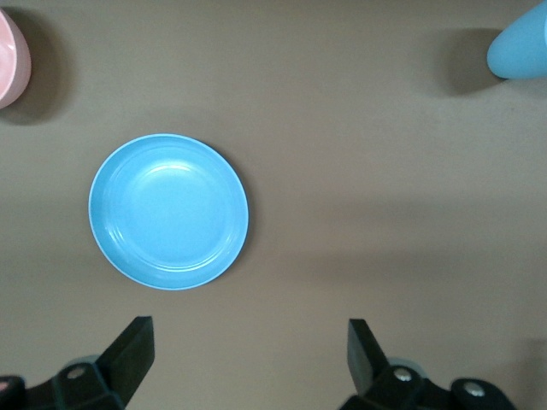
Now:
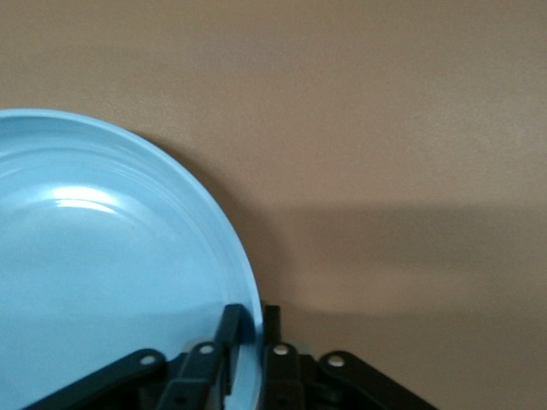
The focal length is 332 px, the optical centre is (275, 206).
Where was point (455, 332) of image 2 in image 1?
[316, 215]
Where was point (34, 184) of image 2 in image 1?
[156, 158]
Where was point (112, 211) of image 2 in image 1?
[186, 168]
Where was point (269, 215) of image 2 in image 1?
[245, 170]
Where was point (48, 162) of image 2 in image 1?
[163, 150]
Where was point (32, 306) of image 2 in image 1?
[154, 205]
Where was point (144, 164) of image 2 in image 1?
[199, 151]
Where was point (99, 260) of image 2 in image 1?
[180, 187]
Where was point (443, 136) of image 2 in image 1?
[310, 140]
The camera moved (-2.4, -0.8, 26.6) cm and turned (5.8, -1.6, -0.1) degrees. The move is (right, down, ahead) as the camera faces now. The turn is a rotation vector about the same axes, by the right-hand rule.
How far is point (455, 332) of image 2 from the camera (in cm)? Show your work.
Match in image 1: (316, 215)
Lens distortion: small
Without the rotation = (316, 215) rotated by (-5.8, 1.6, 0.1) degrees = (326, 249)
Parallax in x = 326 - 455 = -129 px
Pixels from centre = 326 - 275 = 51 px
Depth = (focal length · move right - pixels from centre · move ahead) / parallax = (332 · (-2.4) - 51 · 26.6) / (-129) = (-796.8 - 1356.6) / (-129) = -2153.4 / (-129) = 16.7 cm
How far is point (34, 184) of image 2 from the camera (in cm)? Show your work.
Match in image 1: (156, 158)
Lens distortion: small
Without the rotation = (156, 158) rotated by (-5.8, 1.6, 0.1) degrees = (167, 192)
Parallax in x = 167 - 34 = 133 px
Pixels from centre = 167 - 275 = -108 px
Depth = (focal length · move right - pixels from centre · move ahead) / parallax = (332 · (-2.4) - (-108) · 26.6) / 133 = (-796.8 - (-2872.8)) / 133 = 2076 / 133 = 15.6 cm
